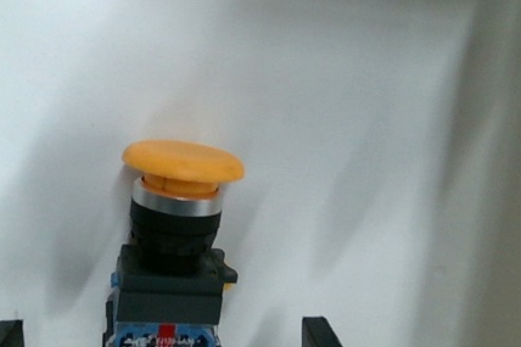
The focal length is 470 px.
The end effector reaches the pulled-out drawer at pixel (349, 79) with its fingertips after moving 0.07 metres to the right, 0.09 metres up and 0.03 metres forward.
